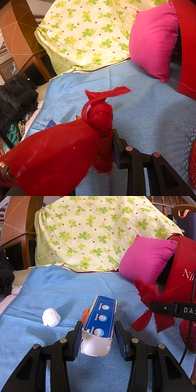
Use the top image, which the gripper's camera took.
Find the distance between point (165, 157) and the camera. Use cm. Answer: About 12.0cm
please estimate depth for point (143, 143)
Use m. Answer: About 0.167m
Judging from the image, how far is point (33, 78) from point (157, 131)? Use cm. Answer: About 127.6cm
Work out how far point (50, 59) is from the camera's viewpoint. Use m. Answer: About 0.950m
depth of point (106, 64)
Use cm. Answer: About 70.9cm
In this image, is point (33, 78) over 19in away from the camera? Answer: Yes
